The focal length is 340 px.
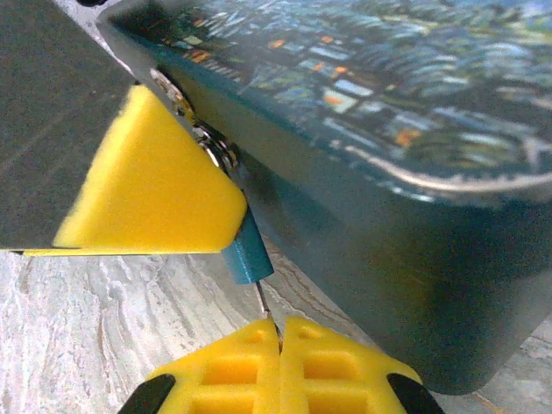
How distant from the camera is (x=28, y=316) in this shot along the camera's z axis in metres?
0.20

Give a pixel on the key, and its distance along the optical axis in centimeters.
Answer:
[246, 250], 9.5 centimeters

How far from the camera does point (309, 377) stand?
0.07 m

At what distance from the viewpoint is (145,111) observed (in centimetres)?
6.1

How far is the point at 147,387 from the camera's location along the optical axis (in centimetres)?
6.1

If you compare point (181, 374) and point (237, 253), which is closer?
point (181, 374)

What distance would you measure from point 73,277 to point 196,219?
0.532 feet

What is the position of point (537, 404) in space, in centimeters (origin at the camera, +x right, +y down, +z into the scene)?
(6.6, 5.0, 8.6)

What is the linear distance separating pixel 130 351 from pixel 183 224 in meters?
0.11

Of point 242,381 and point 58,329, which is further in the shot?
point 58,329

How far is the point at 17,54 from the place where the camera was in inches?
1.87

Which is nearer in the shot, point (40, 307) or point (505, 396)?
point (505, 396)

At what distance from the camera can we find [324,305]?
0.12 meters

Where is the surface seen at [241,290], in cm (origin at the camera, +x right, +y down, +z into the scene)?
(-1.5, 3.5, 14.4)

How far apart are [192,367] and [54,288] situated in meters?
0.17

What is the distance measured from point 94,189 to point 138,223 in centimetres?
1.1

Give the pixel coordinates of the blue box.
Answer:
(371,198)

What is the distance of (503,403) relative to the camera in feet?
0.29

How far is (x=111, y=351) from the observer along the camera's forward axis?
0.15 metres
